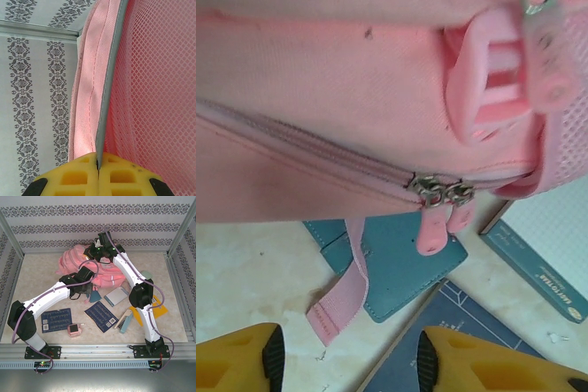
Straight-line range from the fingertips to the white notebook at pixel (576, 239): 0.224 m.
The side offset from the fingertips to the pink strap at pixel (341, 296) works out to 0.006 m to the left.
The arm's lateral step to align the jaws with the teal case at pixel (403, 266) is 0.035 m to the right.
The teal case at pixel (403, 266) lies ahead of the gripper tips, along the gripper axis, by 0.125 m.
